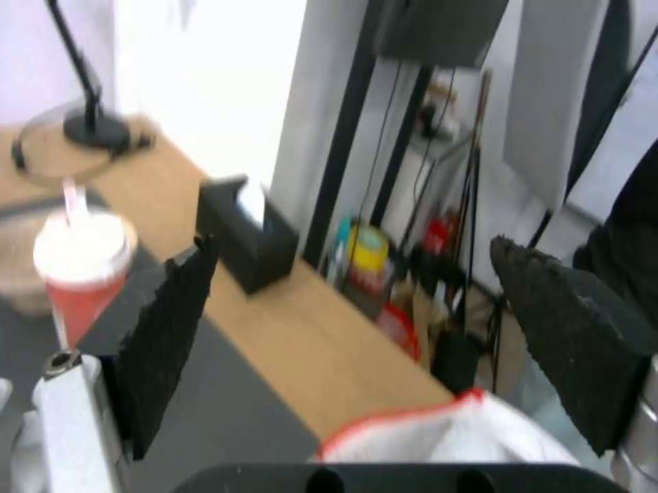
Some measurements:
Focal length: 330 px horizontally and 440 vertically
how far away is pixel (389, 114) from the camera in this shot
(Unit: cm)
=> 115.6cm
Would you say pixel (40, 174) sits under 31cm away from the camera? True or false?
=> false
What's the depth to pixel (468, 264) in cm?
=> 284.8cm
